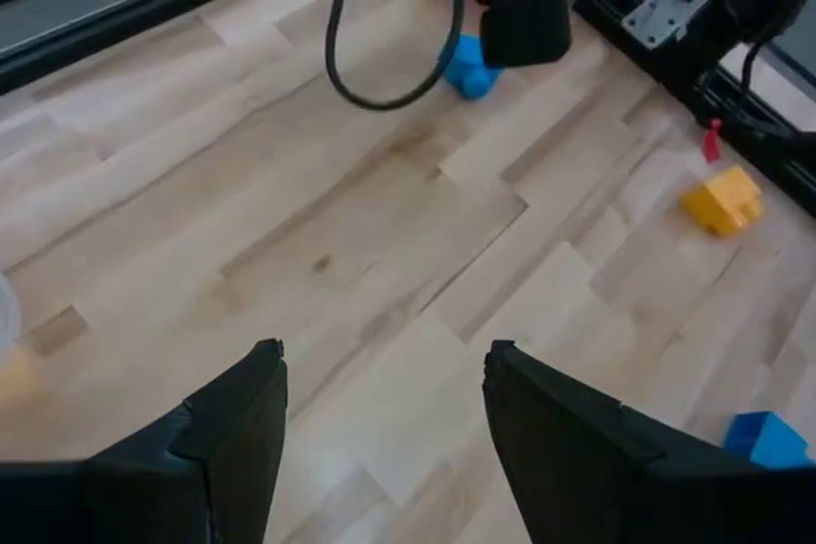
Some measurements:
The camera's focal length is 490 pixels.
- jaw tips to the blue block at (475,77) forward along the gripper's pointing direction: 42.4 cm.
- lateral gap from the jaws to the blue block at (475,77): Right by 11.9 cm.
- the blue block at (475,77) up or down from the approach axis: Up.
